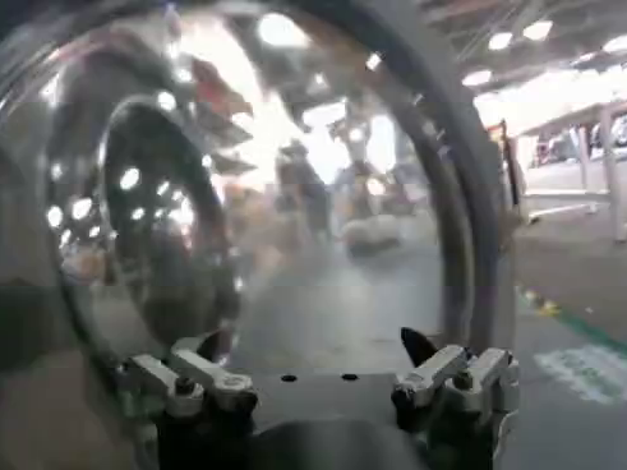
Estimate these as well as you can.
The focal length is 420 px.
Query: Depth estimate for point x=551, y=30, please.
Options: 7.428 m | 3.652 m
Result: 7.428 m
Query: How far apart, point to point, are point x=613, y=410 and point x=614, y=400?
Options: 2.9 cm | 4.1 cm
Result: 4.1 cm
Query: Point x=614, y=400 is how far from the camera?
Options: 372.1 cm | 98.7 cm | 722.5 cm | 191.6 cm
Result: 98.7 cm
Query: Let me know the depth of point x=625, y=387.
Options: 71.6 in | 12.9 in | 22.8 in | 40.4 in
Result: 40.4 in
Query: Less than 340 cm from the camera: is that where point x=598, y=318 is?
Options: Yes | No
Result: Yes
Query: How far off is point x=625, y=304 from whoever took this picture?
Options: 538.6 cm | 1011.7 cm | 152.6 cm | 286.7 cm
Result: 152.6 cm
